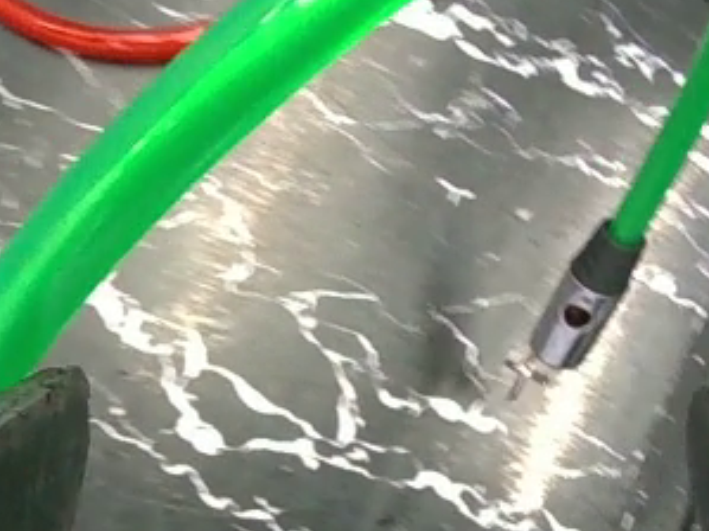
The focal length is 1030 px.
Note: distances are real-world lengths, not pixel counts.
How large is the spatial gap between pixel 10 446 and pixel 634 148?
41.3 cm

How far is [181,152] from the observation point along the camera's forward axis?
12.1 cm

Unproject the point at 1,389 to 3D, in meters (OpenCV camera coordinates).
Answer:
(-0.045, 0.016, 0.133)

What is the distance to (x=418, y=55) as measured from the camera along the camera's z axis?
48.8 cm

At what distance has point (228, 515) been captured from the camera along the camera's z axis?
17.92 inches

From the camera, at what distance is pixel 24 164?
47.2cm

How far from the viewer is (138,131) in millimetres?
121

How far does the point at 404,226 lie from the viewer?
476mm

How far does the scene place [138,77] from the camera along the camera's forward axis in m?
0.480

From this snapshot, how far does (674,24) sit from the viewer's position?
19.53 inches

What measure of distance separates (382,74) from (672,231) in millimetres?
156

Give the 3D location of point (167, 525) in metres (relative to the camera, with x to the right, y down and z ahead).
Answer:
(-0.081, 0.114, 0.453)

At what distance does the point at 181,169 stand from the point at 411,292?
353mm

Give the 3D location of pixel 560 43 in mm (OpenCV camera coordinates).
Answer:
(100, -107, 492)

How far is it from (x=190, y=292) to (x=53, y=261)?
34.4 cm

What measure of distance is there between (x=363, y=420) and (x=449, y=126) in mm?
143

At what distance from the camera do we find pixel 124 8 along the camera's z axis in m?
0.484

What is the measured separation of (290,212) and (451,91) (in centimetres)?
9.6
